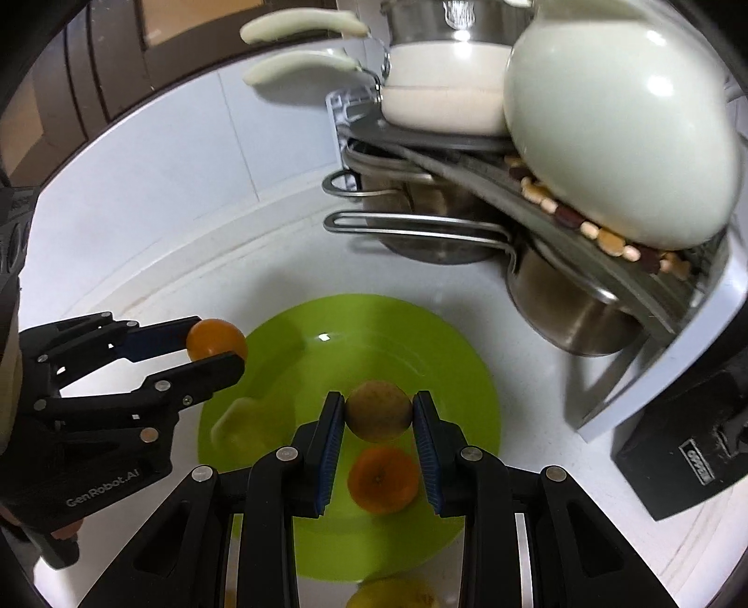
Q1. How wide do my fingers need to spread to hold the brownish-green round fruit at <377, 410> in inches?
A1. That'd be about 1.0 inches.

